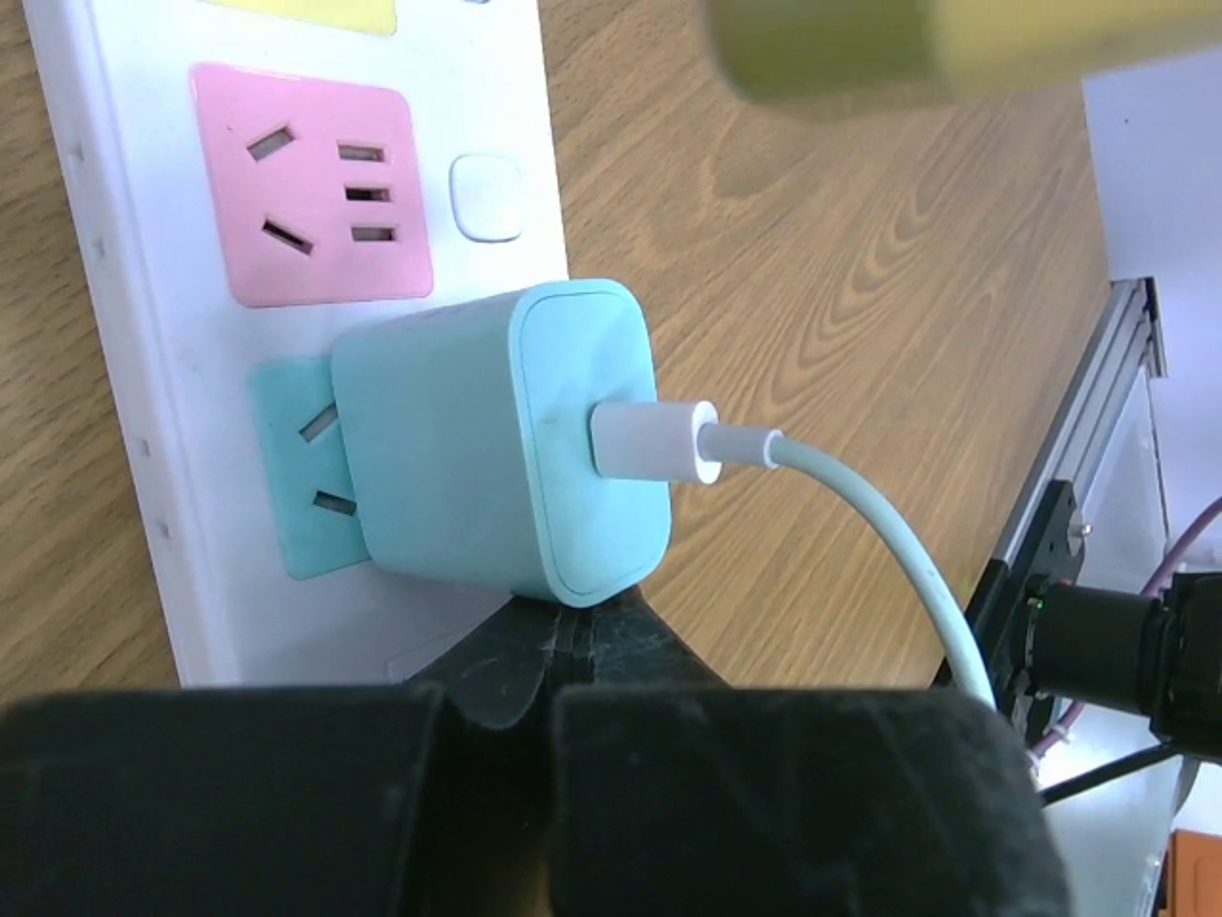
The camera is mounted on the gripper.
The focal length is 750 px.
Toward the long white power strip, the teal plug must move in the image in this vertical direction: up.
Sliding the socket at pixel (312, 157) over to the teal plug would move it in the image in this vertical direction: down.
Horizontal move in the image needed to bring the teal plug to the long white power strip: left.
